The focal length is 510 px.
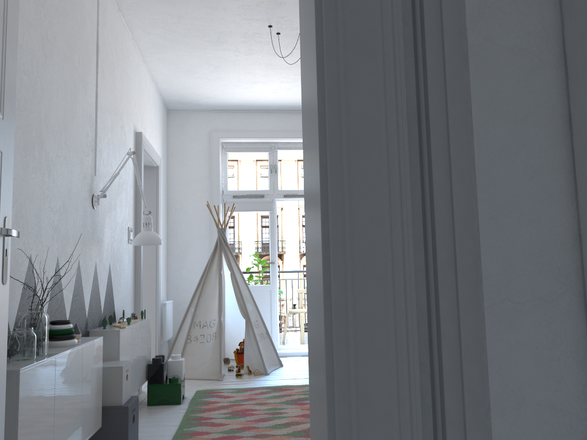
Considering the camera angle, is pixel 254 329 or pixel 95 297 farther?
pixel 254 329

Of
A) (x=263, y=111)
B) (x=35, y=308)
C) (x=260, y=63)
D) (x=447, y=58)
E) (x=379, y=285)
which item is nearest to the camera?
(x=379, y=285)

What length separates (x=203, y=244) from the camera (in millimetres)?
5912

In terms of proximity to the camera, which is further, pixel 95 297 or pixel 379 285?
pixel 95 297

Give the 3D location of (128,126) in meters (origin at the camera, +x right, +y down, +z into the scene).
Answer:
(-1.31, -0.77, 4.03)

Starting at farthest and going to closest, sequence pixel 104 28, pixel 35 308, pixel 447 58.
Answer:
pixel 104 28 → pixel 35 308 → pixel 447 58

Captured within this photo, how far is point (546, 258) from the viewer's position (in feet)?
2.18

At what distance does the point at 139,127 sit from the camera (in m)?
4.47

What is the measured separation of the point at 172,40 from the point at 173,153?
1880 mm

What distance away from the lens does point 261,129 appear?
6.12 metres

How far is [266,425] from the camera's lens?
10.2ft

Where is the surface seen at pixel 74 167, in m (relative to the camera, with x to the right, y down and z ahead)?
(-1.19, -0.31, 2.77)

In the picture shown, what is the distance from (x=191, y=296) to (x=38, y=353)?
12.9 ft

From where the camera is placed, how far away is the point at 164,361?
3840mm

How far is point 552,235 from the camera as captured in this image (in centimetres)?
67

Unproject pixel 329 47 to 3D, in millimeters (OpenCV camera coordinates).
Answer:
(48, -237, 682)

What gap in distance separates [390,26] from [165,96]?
5.27 meters

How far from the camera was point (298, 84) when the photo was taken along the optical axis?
210 inches

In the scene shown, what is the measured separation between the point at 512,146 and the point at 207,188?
548 cm

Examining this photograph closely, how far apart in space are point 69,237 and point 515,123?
2.49 metres

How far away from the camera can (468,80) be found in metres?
0.69

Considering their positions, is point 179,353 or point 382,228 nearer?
point 382,228

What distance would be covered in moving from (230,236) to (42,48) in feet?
12.7
